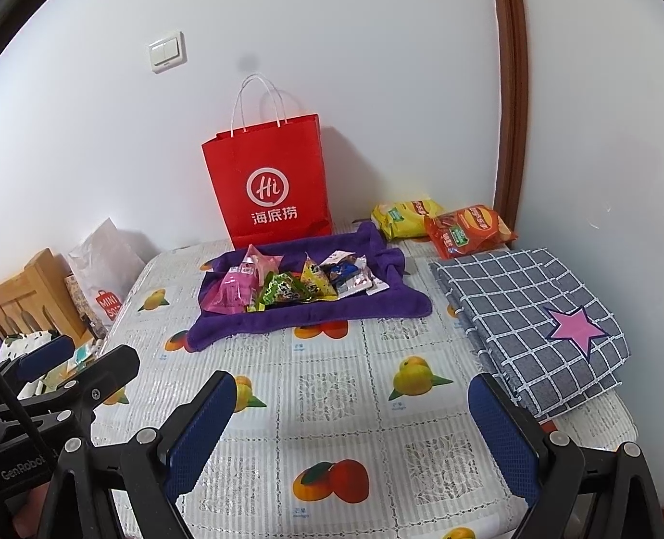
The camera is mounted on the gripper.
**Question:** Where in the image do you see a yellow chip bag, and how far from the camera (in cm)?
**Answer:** (403, 217), 62.4 cm

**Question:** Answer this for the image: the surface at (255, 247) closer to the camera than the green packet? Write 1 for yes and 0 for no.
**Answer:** 0

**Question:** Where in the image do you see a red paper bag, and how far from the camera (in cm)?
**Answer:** (270, 181), 55.7 cm

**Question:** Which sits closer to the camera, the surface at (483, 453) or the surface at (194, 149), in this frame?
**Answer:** The surface at (483, 453).

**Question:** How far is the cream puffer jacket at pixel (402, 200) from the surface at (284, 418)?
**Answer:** No cream puffer jacket visible.

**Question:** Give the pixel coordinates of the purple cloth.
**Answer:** (270, 323)

